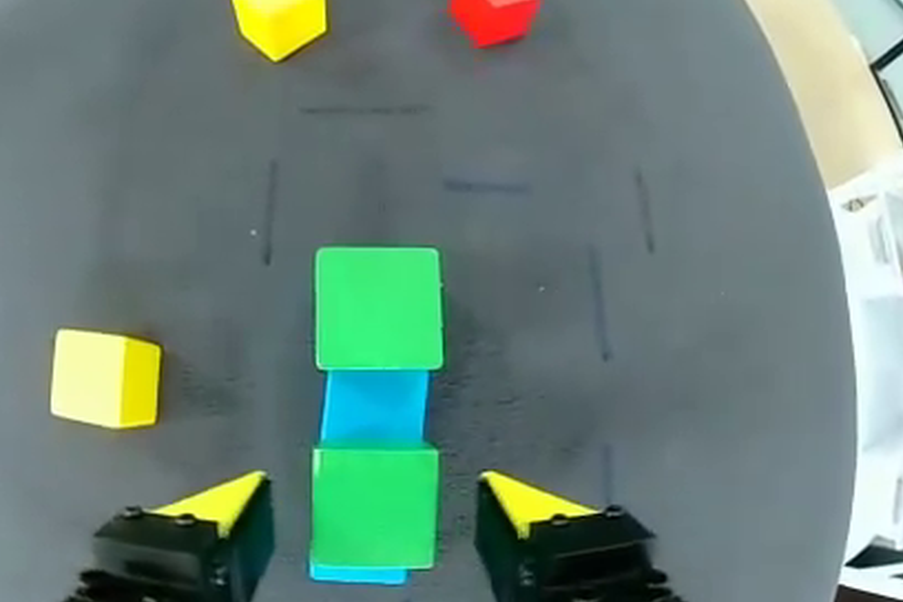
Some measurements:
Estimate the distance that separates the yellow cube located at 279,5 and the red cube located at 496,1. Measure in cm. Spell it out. nine centimetres
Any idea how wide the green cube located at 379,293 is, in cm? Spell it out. three centimetres
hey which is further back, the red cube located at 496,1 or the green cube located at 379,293 the red cube
